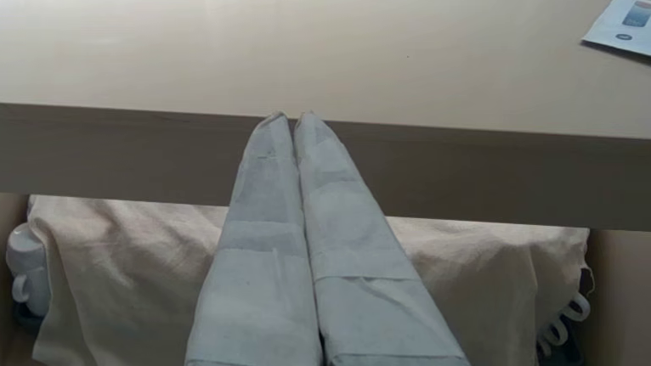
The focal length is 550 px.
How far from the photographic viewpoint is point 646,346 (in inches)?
27.29

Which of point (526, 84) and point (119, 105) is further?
point (526, 84)

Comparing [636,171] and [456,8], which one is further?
[456,8]

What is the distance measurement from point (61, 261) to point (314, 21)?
452 millimetres

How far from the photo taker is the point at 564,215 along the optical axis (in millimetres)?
468

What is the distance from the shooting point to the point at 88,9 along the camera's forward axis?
1.559 ft

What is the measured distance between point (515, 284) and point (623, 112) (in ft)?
1.076

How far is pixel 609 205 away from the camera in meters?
0.461

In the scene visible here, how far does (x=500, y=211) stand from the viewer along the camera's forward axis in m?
0.462

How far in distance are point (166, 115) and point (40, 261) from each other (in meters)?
0.413

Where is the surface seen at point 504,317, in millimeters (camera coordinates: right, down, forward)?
(216, 165, 722)

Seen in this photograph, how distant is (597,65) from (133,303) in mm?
591

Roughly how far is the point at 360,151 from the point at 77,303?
49.7 cm

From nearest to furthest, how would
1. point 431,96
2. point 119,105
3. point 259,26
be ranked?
point 119,105, point 431,96, point 259,26

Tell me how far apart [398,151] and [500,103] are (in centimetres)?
8.6

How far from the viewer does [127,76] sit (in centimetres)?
40.4

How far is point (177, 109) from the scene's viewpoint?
38.0 cm

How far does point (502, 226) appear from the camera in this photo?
2.340 feet

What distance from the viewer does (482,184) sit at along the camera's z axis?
438 mm

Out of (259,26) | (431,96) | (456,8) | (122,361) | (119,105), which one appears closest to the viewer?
(119,105)

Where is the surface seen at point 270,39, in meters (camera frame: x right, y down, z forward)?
(-0.048, -0.123, 0.465)

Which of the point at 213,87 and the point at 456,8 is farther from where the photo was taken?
the point at 456,8

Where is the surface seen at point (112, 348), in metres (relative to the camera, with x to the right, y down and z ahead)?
(-0.293, 0.228, 0.728)
